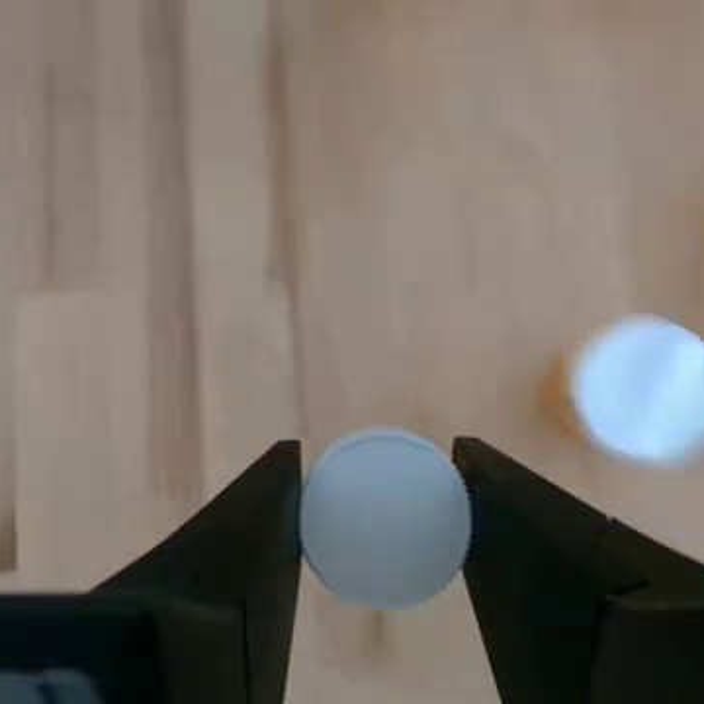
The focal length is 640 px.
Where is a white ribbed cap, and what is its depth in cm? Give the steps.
Pixel: (384, 501)
Edge pixels: (385, 429), (385, 609)
Apparent size = 609 - 429 = 180 px
Actual size ≈ 2.6 cm
Distance = focal length * actual size / apparent size = 640 * 2.6 / 180 = 9.2 cm
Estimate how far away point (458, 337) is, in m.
0.271
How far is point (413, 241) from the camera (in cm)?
27.8
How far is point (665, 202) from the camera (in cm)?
26.3
